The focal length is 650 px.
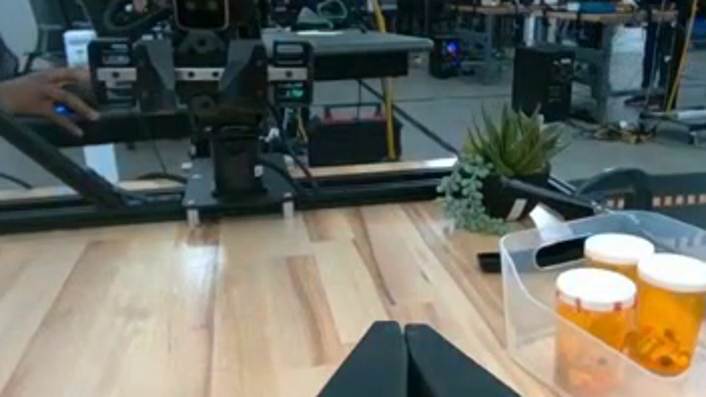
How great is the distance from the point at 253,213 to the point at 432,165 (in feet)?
0.852

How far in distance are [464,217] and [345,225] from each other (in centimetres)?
13.2

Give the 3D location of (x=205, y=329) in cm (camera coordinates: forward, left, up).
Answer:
(50.8, 11.7, -10.4)

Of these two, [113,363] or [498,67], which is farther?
[498,67]

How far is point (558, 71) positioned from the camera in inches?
206.35

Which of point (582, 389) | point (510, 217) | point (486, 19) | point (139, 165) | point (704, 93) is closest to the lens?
point (582, 389)

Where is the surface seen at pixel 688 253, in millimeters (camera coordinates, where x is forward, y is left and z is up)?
(456, -237, -39)

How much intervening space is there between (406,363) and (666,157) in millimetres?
4782

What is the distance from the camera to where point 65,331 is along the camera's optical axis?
510 millimetres

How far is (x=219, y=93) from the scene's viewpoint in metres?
0.541

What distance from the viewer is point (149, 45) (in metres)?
0.530

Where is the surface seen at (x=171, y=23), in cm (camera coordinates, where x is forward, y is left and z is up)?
(54.8, 15.2, 14.6)

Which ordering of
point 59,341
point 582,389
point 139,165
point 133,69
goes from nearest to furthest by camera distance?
point 582,389 < point 59,341 < point 133,69 < point 139,165

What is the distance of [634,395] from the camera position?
1.178 ft

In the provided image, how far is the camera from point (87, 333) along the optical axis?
50.5 centimetres

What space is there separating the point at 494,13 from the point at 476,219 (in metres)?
5.273

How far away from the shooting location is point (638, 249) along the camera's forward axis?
0.453 metres

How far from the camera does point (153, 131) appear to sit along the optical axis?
1.111 metres

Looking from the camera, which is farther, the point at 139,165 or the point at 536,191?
the point at 139,165

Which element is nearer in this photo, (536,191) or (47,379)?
(47,379)

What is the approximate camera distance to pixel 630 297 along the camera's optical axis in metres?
0.393

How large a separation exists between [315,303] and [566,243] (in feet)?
0.684

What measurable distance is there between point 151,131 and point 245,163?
1.424 feet
